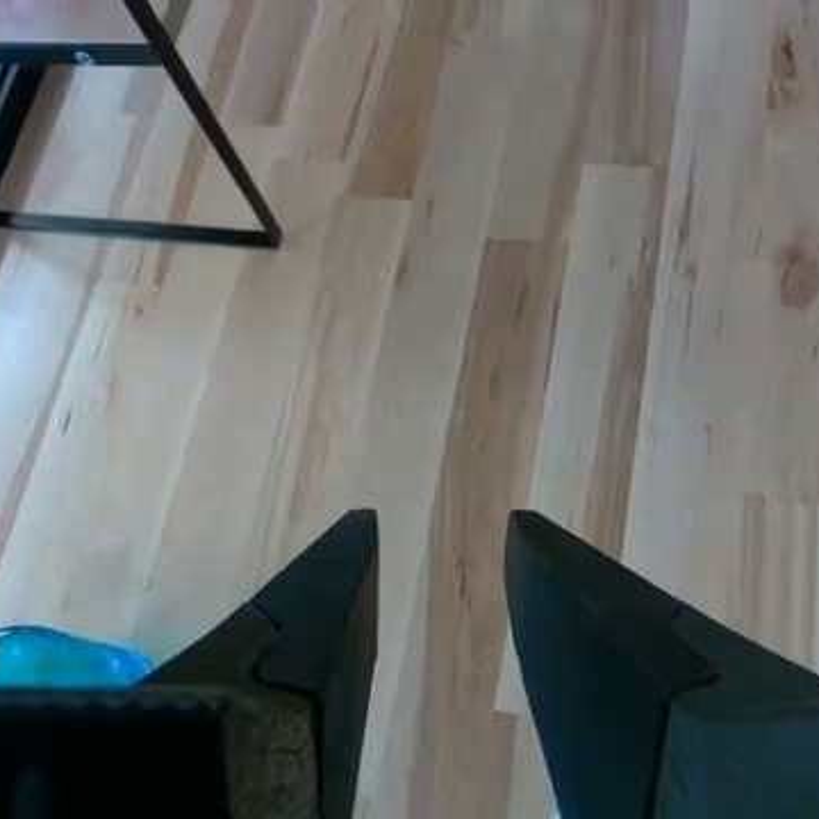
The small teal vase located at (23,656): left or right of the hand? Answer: Left.
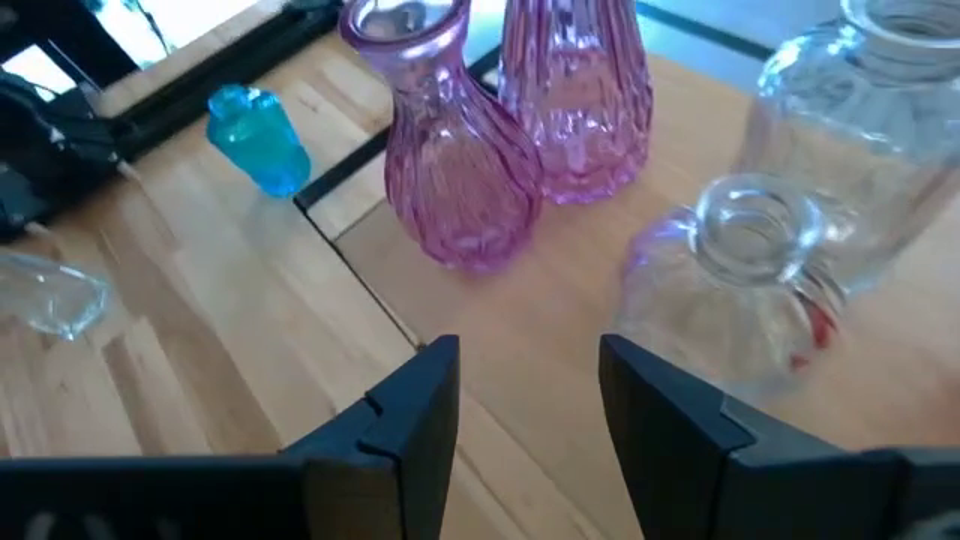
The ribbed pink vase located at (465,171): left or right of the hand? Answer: Left.
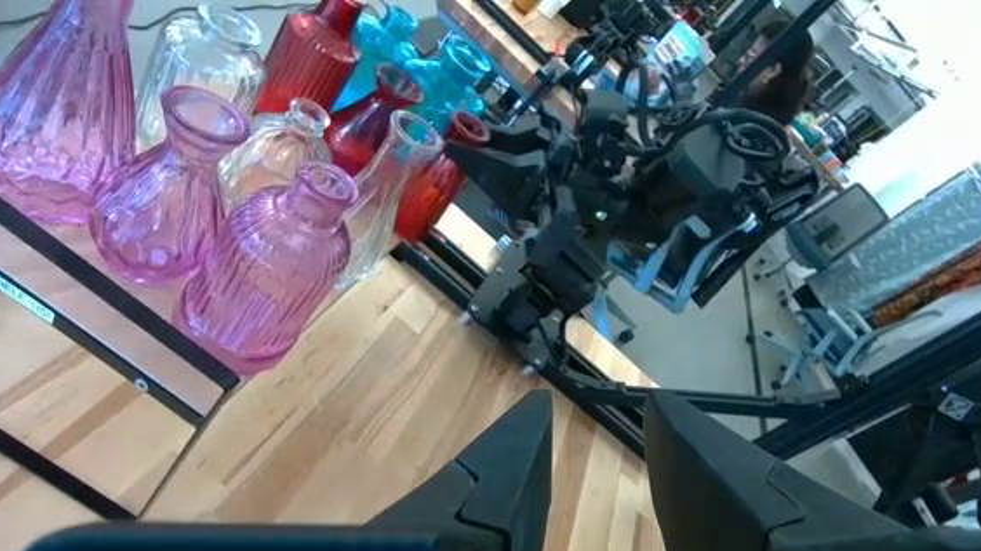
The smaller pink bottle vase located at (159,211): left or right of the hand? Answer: Left.
